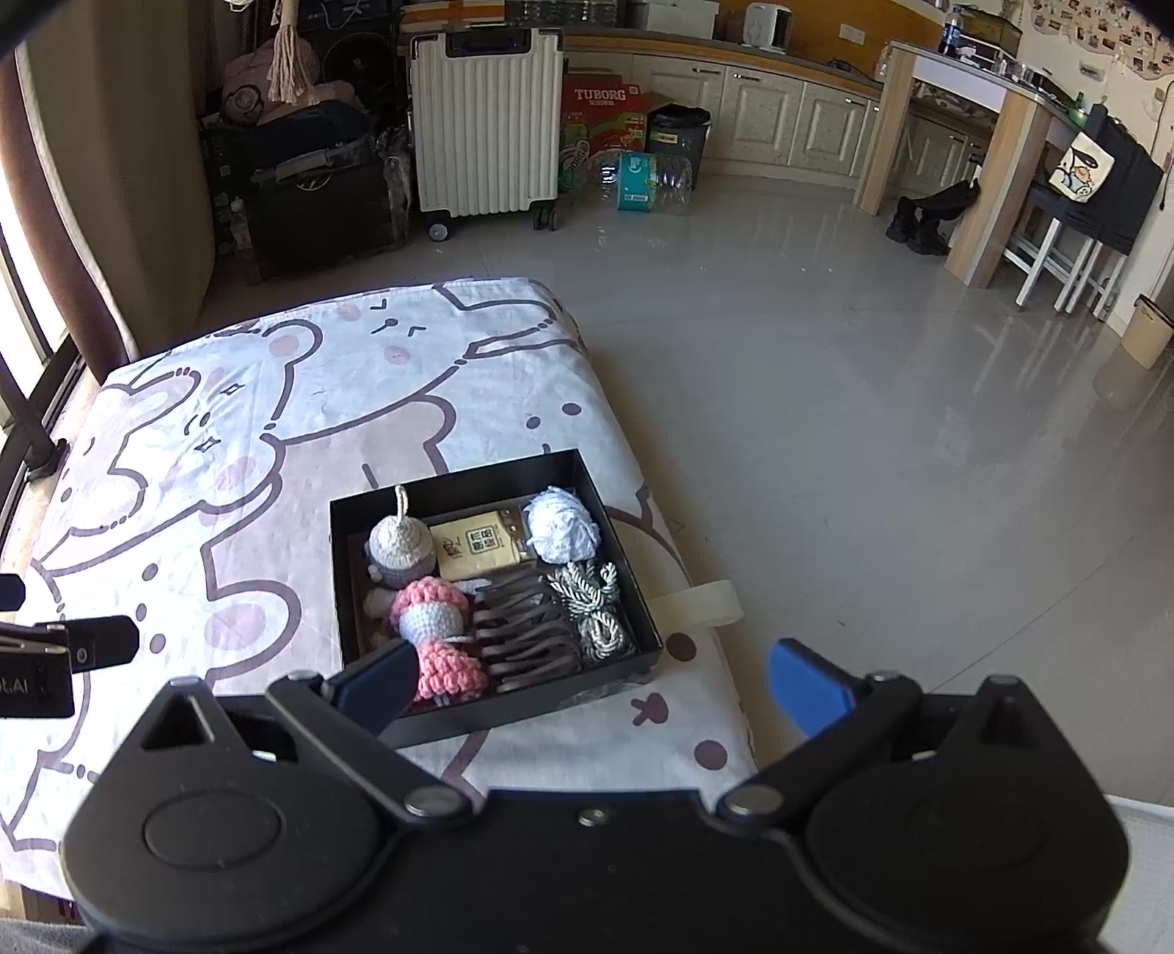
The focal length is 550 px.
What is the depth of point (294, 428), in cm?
51.8
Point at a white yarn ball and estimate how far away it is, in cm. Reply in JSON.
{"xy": [562, 525], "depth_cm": 39.2}
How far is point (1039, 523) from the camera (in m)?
0.747
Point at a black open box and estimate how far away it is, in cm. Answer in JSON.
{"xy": [345, 580], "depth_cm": 37.1}
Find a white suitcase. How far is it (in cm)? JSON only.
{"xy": [485, 122], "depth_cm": 101.0}
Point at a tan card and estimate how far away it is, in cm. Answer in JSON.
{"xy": [478, 547], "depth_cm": 41.0}
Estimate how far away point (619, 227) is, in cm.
129.5
